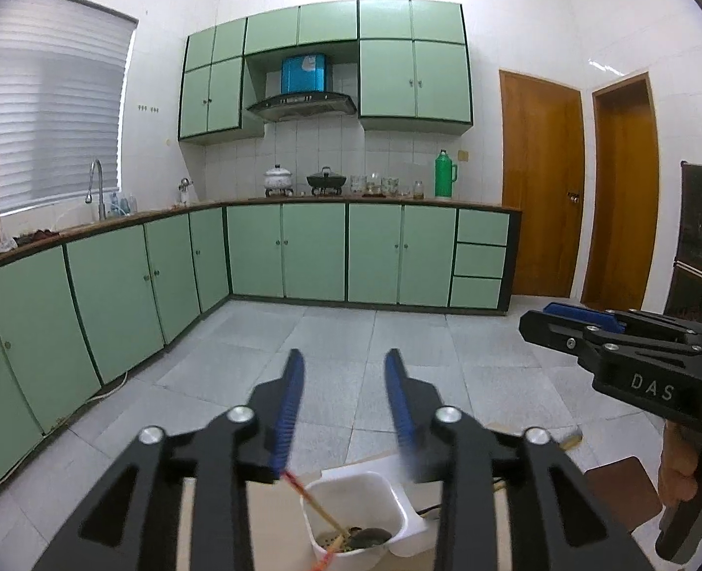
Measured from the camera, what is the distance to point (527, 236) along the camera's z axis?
2339 millimetres

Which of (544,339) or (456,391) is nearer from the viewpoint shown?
(544,339)

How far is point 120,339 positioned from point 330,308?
142.6 centimetres

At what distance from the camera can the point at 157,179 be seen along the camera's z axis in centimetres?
190.8

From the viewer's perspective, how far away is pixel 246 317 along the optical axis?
199.0cm

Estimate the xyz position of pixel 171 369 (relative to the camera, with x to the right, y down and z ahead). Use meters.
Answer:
(-0.929, 0.436, 1.326)

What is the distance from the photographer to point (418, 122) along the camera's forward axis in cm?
187.3

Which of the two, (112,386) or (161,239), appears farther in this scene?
(161,239)

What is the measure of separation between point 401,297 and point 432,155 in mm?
1197

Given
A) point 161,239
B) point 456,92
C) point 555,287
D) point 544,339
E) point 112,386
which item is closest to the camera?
point 544,339

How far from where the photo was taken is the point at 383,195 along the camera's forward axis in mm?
2008

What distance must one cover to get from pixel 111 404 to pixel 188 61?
265.4 cm

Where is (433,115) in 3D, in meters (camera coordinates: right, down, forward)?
(0.563, -1.142, 1.759)

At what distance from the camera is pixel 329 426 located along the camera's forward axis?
1064mm

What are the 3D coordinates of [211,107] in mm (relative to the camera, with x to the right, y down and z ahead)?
(-1119, -1437, 1940)

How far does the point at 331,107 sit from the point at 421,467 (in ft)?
7.85

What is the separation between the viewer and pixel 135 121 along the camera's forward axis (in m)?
1.54

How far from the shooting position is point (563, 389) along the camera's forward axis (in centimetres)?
117.5

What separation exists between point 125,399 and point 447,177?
223.7 cm

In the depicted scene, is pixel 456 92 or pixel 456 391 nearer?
pixel 456 391

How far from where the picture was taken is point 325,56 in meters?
1.88

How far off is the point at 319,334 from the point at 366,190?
1.03m

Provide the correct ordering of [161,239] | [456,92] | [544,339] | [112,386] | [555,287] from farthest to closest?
[555,287] > [456,92] > [161,239] > [112,386] > [544,339]
